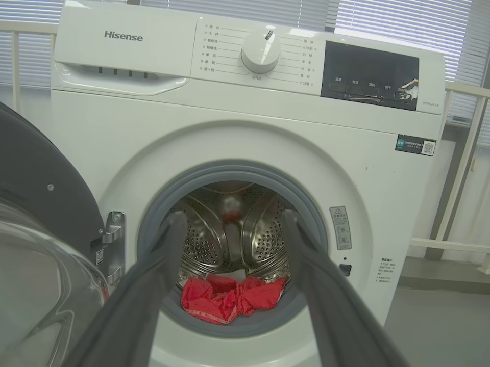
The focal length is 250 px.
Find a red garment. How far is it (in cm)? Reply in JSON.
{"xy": [217, 298], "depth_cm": 51.2}
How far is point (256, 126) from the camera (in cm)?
37.8
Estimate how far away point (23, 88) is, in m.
1.189
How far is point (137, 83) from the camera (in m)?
0.358
